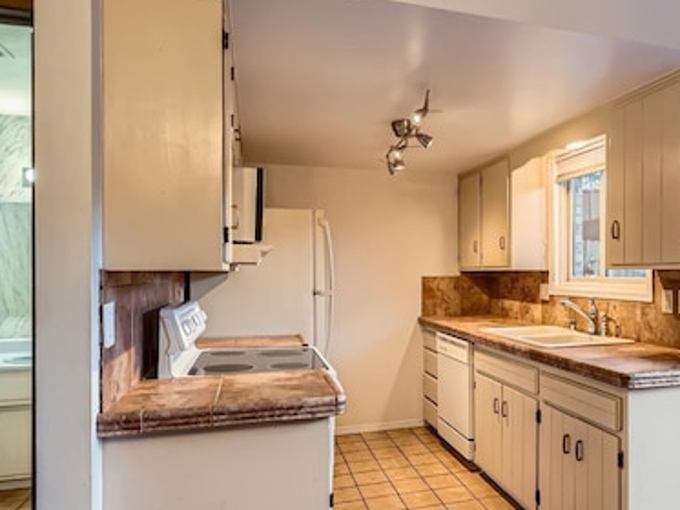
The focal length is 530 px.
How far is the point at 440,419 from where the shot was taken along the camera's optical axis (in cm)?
384

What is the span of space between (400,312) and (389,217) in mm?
787

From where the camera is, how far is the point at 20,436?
3.07 m

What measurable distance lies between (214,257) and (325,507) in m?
0.81

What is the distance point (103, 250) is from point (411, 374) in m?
3.21

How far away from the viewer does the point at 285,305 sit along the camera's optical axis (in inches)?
149

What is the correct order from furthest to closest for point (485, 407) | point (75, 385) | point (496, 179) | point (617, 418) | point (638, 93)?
point (496, 179), point (485, 407), point (638, 93), point (617, 418), point (75, 385)

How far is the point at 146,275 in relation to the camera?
238cm

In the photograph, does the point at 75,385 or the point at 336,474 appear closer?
the point at 75,385

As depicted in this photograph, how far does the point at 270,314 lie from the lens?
149 inches

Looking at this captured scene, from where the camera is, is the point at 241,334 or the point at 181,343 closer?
the point at 181,343

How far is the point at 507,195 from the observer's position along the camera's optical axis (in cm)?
354

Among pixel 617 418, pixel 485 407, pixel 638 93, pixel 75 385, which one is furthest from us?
pixel 485 407

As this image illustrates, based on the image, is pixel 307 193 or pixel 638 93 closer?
pixel 638 93

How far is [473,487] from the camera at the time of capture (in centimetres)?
309

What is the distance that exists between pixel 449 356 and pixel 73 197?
2.70 m

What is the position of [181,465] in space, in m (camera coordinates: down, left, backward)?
(0.60, 0.43, -1.57)

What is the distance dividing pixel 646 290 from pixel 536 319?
112 cm

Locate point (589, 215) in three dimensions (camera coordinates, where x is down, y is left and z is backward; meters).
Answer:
(-0.25, -1.59, -3.18)

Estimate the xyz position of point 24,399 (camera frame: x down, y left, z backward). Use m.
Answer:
(0.79, 1.66, -3.18)

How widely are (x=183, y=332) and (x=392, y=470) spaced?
1825 millimetres

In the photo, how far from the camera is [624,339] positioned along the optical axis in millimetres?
2694

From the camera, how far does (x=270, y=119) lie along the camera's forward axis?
3073 mm
